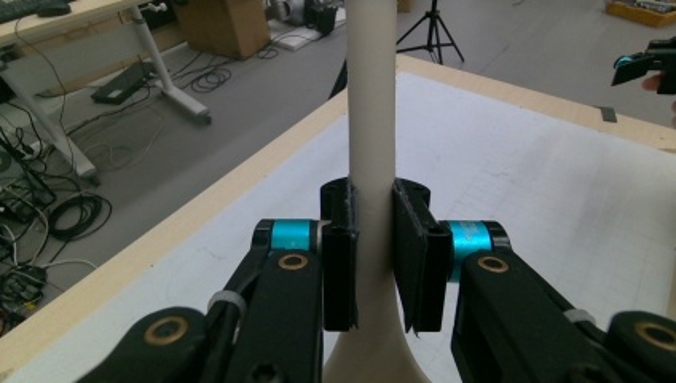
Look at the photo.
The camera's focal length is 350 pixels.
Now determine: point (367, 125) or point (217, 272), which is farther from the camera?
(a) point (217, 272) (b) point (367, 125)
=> a
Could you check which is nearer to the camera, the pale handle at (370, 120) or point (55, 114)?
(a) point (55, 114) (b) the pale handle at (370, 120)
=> b
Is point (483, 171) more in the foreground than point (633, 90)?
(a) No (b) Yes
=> b
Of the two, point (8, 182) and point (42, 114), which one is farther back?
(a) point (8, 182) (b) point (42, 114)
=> b
